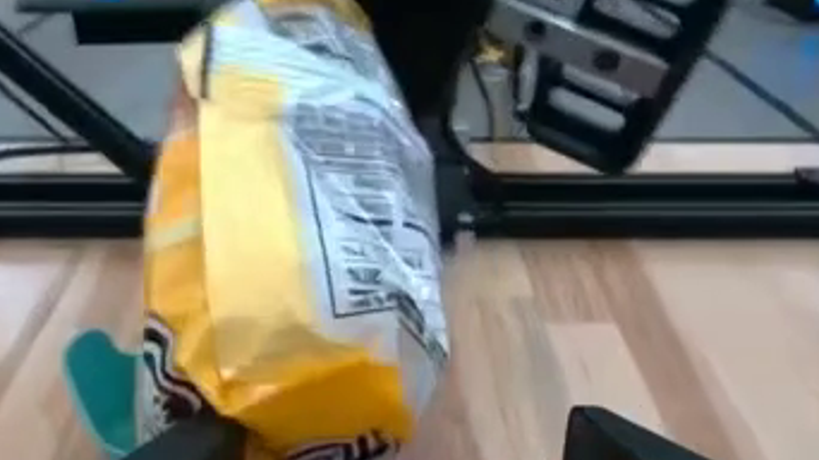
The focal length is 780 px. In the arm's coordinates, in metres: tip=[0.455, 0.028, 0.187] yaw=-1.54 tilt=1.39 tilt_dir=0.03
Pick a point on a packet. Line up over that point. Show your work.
Packet: pixel (298, 279)
Going straight down, the gripper lands at: (411, 435)
Gap right in the image ~ -0.015 m
Gap up in the image ~ 0.002 m
Image right, in the arm's axes = (cos(yaw), sin(yaw)) = (cos(-1.54), sin(-1.54)) = (0.031, -1.000)
Image up, in the arm's axes = (-sin(yaw), cos(yaw)) = (1.000, 0.031)
Move = gap right * image right + gap up * image up = -0.015 * (0.031, -1.000) + 0.002 * (1.000, 0.031) = (0.002, 0.015) m
Goal = tip + move = (0.455, 0.028) + (0.002, 0.015) = (0.457, 0.043) m
Distance to move = sqrt(0.002**2 + 0.015**2) = 0.015 m
Lined up already (within 0.02 m)? 0.015 < 0.02, so yes
